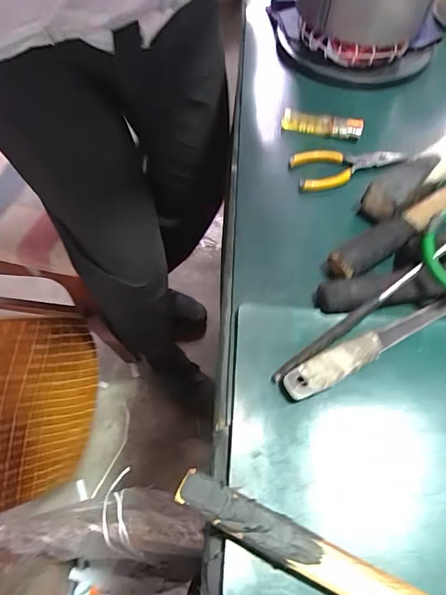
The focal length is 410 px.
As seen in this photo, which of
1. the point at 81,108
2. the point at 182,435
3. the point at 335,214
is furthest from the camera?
the point at 182,435

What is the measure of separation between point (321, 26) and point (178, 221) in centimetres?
41.5

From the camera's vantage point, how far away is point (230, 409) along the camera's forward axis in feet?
0.948

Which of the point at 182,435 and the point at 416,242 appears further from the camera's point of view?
the point at 182,435

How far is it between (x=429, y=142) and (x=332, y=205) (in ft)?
0.914

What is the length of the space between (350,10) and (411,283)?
0.324 meters

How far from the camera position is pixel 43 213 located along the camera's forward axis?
64.5 centimetres

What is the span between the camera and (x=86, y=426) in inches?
34.41

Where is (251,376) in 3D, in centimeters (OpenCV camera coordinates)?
(2.1, 5.8, 29.7)

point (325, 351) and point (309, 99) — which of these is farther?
point (309, 99)

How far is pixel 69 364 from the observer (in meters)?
0.798

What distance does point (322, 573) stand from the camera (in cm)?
22.8

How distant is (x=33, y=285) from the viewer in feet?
3.966

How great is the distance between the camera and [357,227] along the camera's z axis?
0.379 metres

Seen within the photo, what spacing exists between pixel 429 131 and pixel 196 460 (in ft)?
2.671

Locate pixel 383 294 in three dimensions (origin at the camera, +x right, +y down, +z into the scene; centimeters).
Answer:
(12.4, -0.3, 31.3)

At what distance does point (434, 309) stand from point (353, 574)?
7.90 inches

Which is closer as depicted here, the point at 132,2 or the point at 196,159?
the point at 132,2

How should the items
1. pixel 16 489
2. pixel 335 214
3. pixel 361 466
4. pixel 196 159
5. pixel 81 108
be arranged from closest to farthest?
pixel 335 214 → pixel 81 108 → pixel 361 466 → pixel 196 159 → pixel 16 489

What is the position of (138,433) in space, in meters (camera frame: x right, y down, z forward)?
(-0.208, 0.335, 1.000)

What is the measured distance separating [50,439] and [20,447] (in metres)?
0.064

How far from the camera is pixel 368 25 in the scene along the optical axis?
0.452m

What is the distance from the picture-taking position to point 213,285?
1224 mm
